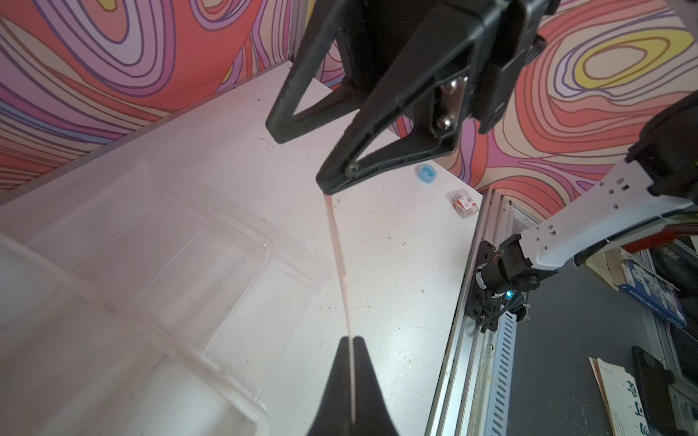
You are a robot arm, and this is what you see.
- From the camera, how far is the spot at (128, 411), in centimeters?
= 29.2
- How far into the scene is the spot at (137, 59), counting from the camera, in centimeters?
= 44.3
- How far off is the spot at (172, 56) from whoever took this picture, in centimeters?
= 49.0
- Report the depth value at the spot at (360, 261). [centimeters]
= 48.8
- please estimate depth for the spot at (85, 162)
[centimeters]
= 43.8
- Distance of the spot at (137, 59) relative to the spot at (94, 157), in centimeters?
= 18.6
